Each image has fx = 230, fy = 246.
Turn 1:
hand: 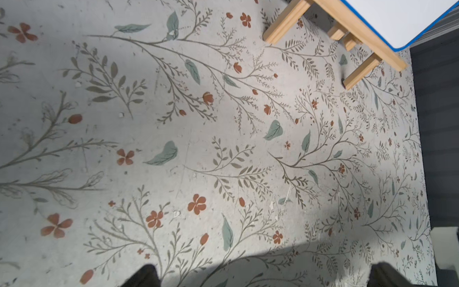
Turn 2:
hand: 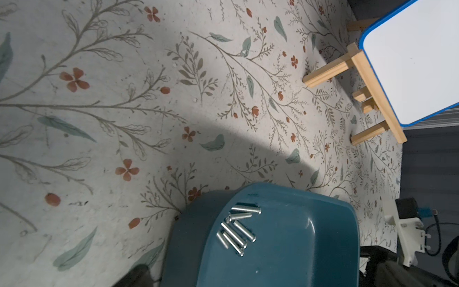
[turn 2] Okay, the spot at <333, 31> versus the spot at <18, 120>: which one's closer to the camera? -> the spot at <18, 120>
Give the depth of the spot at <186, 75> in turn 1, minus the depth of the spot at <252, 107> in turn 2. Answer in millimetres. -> -38 millimeters
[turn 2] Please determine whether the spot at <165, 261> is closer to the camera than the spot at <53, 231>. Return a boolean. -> false
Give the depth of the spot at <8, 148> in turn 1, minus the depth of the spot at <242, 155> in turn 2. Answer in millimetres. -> -92 millimeters
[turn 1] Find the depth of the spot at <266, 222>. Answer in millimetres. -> approx. 247 millimeters
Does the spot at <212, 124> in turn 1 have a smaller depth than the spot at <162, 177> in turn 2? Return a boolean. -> false
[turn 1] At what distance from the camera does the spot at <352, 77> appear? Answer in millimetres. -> approx. 351 millimeters
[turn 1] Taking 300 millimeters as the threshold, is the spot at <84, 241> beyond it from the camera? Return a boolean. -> false
